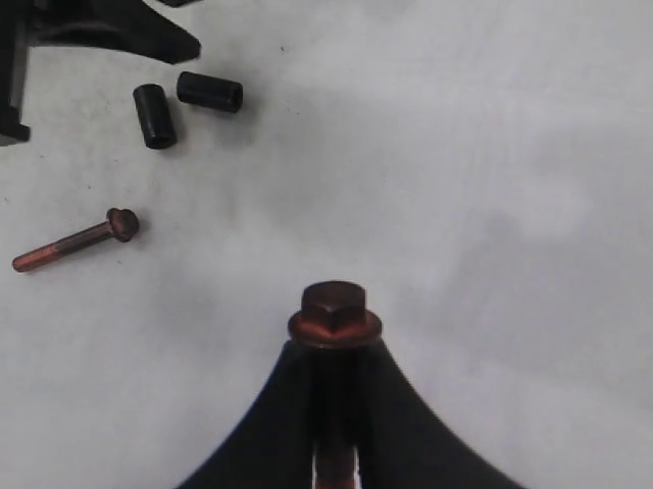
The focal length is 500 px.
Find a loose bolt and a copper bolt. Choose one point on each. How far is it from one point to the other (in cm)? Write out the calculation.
Loose bolt: pixel (71, 243), depth ≈ 27.4 cm
Copper bolt: pixel (336, 315), depth ≈ 9.5 cm
Difference across the image ≈ 14.2 cm
Depth difference = 27.4 − 9.5 = 17.9 cm
Straight-line distance = √(difference across the image² + depth difference²) = √(14.2² + 17.9²) = 22.8 cm
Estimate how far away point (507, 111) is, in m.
0.269
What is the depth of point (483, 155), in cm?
26.7
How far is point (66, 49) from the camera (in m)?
0.303
